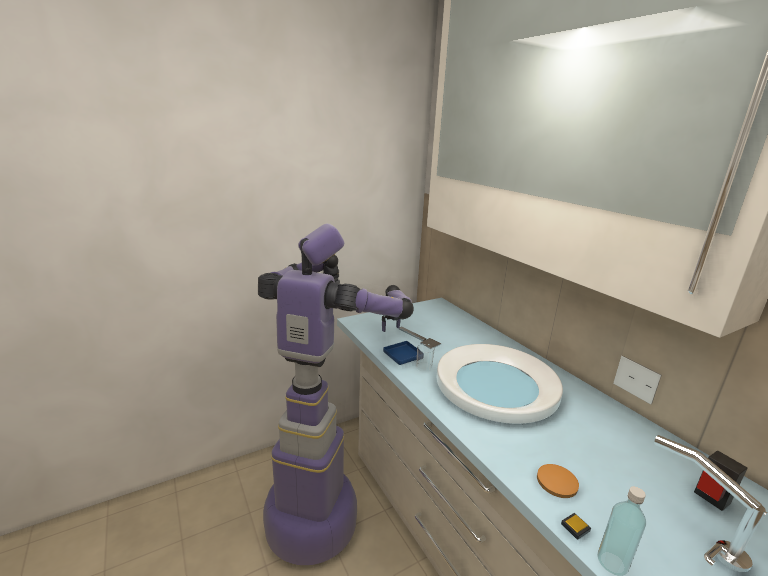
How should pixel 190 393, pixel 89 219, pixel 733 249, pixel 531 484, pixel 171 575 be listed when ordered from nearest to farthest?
pixel 733 249, pixel 531 484, pixel 89 219, pixel 171 575, pixel 190 393

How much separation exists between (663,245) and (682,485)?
68.8 centimetres

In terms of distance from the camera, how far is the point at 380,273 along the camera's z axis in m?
2.44

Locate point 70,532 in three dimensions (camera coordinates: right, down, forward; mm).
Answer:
(-1453, 1133, 1917)

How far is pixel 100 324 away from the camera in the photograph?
1.79 meters

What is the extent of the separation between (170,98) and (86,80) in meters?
0.27

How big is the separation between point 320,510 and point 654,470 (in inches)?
50.12

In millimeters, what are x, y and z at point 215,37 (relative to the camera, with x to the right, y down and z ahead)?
(-672, -998, 1649)

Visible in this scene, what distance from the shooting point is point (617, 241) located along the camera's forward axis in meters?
1.22

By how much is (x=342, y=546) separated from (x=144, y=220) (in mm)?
1665

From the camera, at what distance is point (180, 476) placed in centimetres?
223.8

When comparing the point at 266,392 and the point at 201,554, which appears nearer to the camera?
the point at 201,554

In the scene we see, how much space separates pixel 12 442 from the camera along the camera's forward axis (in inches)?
70.13

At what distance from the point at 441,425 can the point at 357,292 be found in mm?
551

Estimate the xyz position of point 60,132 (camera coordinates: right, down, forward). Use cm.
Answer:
(-118.4, -56.9, 151.5)

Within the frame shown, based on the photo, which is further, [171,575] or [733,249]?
[171,575]

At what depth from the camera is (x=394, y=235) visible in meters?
2.40

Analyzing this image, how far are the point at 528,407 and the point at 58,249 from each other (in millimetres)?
1877

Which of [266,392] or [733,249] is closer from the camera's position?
[733,249]

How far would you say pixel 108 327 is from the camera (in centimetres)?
181.4

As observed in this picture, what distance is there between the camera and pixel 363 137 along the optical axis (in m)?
2.10

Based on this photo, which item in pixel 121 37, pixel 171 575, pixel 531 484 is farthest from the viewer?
pixel 171 575

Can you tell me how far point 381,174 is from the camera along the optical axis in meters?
2.22
